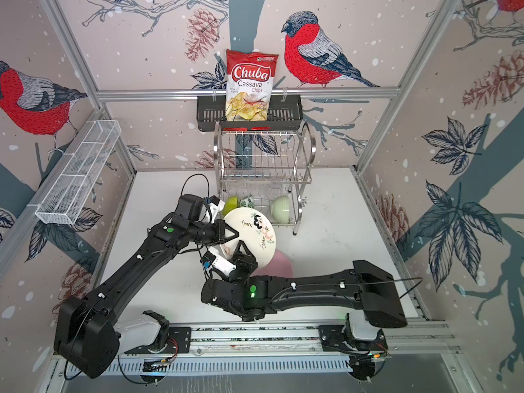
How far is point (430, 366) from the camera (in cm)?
70.5
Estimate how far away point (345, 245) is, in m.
0.957
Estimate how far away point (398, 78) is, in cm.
92.4
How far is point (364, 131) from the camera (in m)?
1.106
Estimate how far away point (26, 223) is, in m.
0.609
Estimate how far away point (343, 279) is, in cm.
45.5
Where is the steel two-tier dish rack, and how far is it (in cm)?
(269, 171), 105.5 cm
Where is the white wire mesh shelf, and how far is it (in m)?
(68, 188), 0.748 m
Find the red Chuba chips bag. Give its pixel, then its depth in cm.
(251, 76), 84.4 cm
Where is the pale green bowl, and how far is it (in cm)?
(280, 208), 90.5 cm
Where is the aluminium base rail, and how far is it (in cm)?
(402, 337), 75.9 cm
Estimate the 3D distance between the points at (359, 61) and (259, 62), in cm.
38.0
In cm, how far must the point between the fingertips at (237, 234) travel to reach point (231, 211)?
7.8
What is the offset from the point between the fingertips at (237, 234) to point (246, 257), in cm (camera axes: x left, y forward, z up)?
-2.3, -9.5, -4.5
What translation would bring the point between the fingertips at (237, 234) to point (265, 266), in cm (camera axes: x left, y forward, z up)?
-8.6, -2.4, -9.3
